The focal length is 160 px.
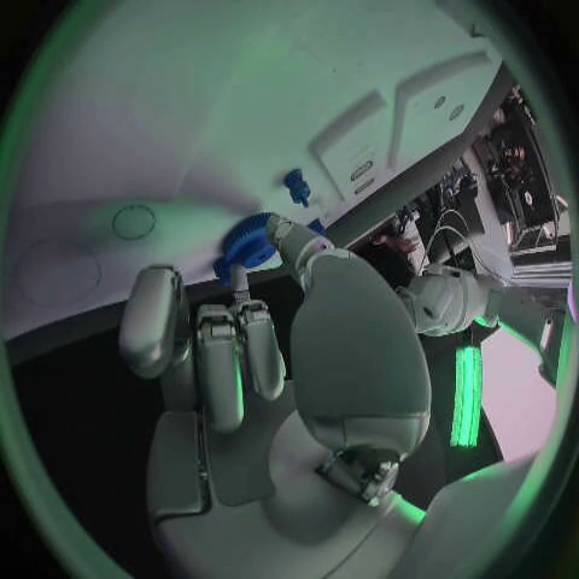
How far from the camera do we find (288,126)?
6.2cm

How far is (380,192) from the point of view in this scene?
22.2 centimetres

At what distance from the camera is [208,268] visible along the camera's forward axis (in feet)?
0.511

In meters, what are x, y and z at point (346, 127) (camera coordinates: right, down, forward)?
(0.036, -0.075, 0.072)

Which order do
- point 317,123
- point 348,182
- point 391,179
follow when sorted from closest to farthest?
point 317,123 < point 348,182 < point 391,179

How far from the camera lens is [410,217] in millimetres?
966

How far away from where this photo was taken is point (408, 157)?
0.132 metres

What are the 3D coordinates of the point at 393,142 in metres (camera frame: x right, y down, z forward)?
(0.096, -0.104, 0.102)

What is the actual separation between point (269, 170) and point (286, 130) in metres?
0.025

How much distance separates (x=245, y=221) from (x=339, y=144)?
0.081 m

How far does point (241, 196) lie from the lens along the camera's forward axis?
0.093 metres

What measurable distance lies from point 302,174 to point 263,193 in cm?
2.9

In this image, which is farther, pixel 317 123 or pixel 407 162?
pixel 407 162

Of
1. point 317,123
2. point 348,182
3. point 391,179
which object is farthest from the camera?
point 391,179

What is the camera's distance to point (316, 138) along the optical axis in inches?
3.07

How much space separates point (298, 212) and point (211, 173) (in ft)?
0.351

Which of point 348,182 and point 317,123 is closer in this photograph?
point 317,123

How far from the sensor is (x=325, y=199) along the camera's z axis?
0.521 ft

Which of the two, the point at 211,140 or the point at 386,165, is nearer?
the point at 211,140

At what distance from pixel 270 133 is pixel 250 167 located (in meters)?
0.019

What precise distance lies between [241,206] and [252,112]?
59mm

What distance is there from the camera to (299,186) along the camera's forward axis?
0.324 ft

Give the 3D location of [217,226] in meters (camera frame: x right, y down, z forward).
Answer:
(-0.048, -0.036, 0.107)
